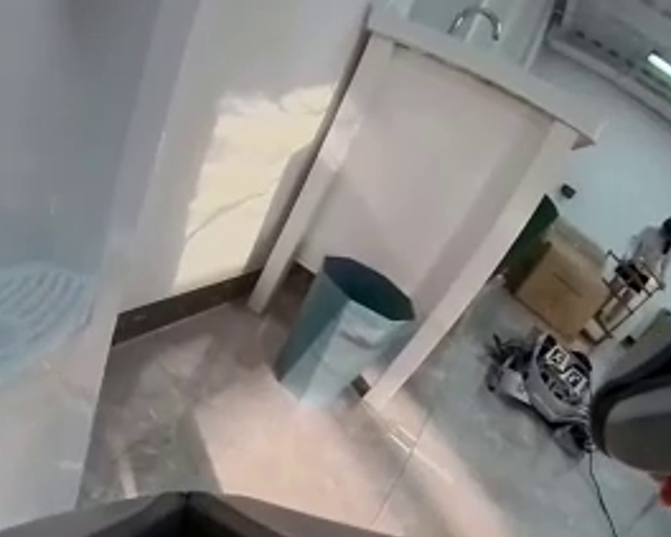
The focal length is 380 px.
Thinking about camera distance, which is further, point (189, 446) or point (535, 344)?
point (535, 344)

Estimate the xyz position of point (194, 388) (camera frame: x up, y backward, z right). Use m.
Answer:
(-0.247, -0.725, -0.278)

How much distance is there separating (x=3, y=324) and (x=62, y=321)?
0.030 m

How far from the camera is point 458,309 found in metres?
0.898

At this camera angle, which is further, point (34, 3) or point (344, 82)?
point (344, 82)

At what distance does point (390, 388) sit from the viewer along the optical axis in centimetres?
98.4

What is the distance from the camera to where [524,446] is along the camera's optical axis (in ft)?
4.183

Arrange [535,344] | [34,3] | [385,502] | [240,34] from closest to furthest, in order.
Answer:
[34,3] → [240,34] → [385,502] → [535,344]

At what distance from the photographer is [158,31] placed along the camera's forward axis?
136 mm

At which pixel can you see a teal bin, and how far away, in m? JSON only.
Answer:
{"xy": [352, 324], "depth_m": 0.764}

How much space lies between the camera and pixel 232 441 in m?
0.669

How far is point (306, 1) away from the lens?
2.072ft

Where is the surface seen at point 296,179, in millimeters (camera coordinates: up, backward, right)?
(225, -979, -92)

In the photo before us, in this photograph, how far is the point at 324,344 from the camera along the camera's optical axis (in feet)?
2.627

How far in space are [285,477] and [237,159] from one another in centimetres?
61.7

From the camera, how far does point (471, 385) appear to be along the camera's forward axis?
1422mm

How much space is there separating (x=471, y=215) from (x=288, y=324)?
1.851ft

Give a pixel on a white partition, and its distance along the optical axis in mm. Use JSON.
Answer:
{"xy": [453, 161], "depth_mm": 866}

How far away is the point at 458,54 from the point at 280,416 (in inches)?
33.10
